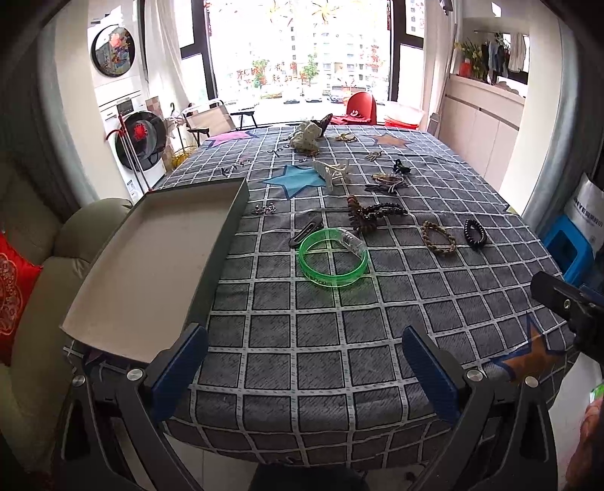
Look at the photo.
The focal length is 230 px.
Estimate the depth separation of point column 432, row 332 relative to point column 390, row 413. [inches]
1.8 inches
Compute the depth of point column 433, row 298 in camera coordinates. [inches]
8.5 inches
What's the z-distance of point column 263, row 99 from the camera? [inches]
73.0 inches
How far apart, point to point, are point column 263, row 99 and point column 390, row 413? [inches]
95.5 inches
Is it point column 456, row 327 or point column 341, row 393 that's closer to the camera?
Point column 341, row 393
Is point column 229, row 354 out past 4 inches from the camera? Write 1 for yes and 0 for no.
1
